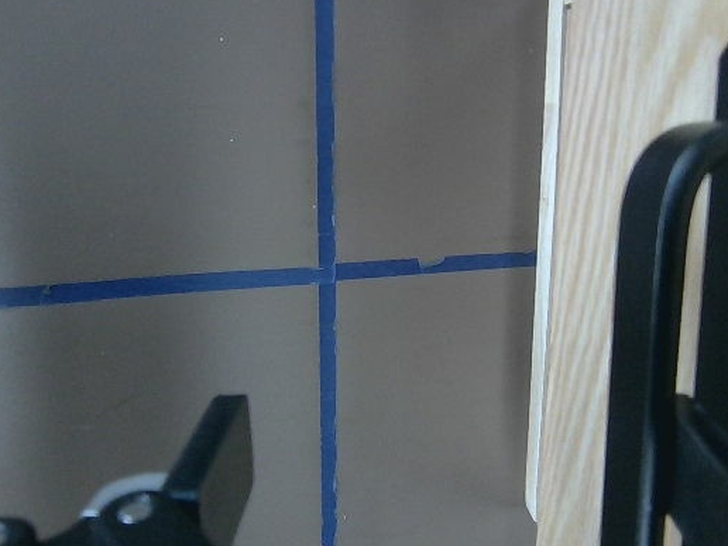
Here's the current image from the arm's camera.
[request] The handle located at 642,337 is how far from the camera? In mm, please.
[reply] 127 mm
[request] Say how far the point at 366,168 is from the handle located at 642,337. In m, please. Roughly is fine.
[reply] 0.24 m
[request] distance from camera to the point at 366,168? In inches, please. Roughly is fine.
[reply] 14 in
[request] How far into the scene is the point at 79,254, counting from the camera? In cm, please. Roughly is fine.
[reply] 33 cm
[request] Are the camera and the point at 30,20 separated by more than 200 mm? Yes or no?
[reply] yes
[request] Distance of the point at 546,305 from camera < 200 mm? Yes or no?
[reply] no
